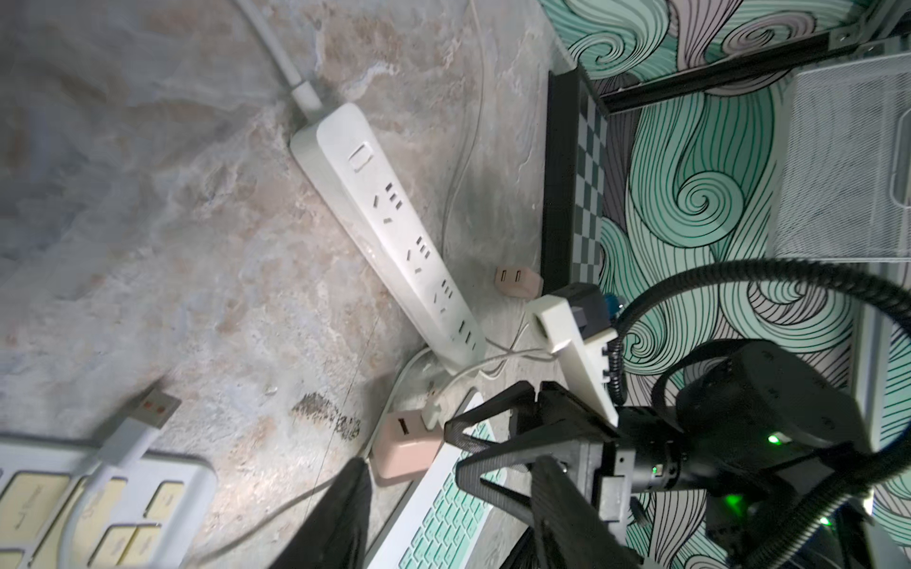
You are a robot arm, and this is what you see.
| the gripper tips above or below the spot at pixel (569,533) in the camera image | Above. |
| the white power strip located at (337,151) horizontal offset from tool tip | 6.1 cm to the left. |
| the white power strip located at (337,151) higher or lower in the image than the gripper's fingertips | Higher. |
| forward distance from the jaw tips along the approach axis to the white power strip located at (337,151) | 12.6 cm. |
